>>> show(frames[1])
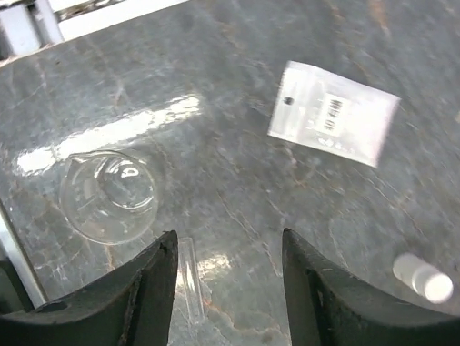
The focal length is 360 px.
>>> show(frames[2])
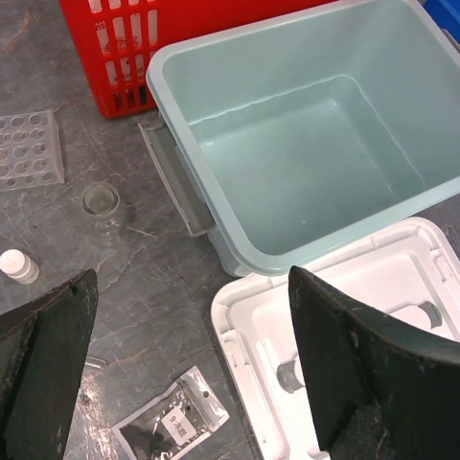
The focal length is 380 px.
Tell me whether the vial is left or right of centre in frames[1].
right
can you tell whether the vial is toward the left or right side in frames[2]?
left
